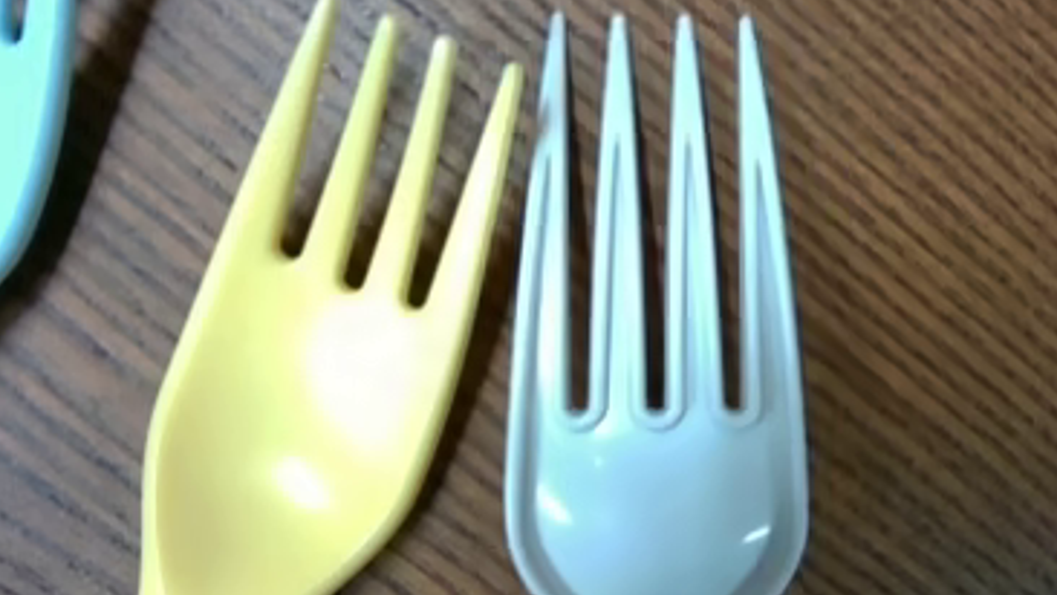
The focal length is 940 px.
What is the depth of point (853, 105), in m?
0.097
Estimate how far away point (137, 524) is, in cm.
9.6
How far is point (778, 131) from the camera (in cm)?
9.6
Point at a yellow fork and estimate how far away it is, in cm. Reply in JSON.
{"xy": [313, 365], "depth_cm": 9.2}
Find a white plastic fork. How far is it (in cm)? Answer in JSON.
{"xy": [654, 492], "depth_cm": 9.1}
